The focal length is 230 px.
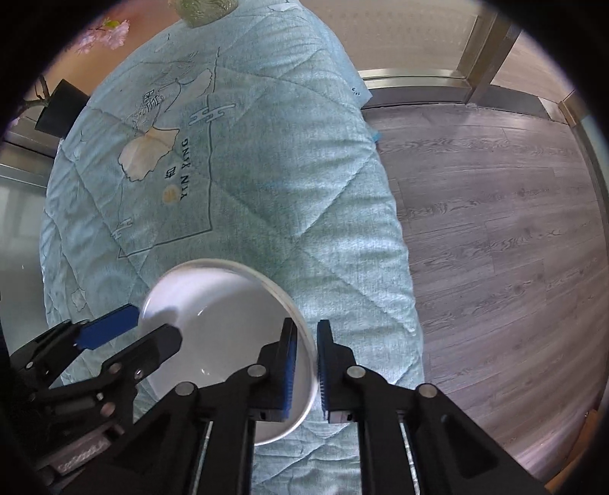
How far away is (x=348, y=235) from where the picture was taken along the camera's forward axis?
14.2 centimetres

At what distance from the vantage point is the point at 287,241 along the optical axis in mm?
149

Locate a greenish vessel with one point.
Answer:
[201, 9]

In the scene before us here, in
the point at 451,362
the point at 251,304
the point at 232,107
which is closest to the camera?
the point at 251,304

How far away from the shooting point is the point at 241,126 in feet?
0.519

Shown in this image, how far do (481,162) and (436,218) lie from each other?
29.7 centimetres

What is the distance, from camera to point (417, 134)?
583mm

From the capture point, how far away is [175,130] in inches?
6.72

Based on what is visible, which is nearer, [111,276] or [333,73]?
[333,73]

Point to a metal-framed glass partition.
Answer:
(475, 45)

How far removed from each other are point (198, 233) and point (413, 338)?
16.7 cm

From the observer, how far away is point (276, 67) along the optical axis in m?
0.156

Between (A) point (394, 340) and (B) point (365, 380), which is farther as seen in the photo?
(A) point (394, 340)

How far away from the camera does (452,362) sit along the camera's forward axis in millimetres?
547

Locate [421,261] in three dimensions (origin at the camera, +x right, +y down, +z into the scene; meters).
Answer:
(0.307, -0.002, 0.575)

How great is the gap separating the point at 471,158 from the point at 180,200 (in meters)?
0.799

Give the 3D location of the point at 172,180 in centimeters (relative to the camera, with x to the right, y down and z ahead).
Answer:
(-11.5, -7.0, 16.7)

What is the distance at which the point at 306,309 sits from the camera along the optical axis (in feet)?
0.476

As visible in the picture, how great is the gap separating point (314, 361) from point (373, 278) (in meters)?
0.067
